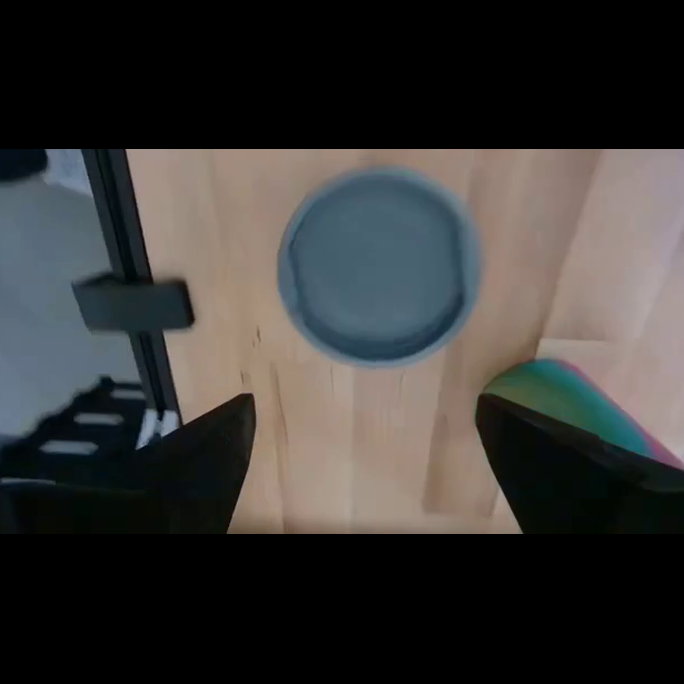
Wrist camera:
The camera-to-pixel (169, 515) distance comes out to 6 centimetres.
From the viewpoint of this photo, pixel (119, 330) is 18 centimetres away.
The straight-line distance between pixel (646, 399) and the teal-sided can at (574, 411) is 9 centimetres.
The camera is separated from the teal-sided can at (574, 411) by 14 centimetres.
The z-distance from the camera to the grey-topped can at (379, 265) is 17 centimetres.
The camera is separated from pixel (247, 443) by 10 centimetres.
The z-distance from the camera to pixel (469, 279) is 17 centimetres.
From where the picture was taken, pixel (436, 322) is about 18 centimetres away.
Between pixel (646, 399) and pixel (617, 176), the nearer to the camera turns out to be pixel (617, 176).
